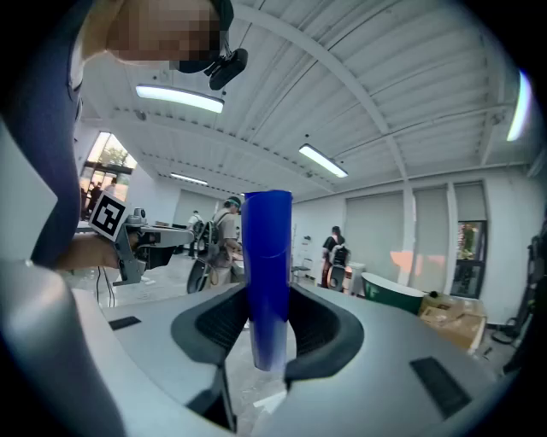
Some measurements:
What distance is point 151,221 from the camera at?
Answer:
382 centimeters
Distance of point 199,206 from the lens?
Answer:
440 centimeters
Compute the depth of point 207,159 in camera coordinates.
Answer:
301 centimeters
Do you think point 316,241 or point 352,218 is closer to the camera?
Answer:
Point 352,218
Would you say point 302,182 lies more than 440 centimeters from where the camera is? (yes/no)
Answer:
No
What's the camera depth reading for point 357,171?
Answer:
244 centimeters
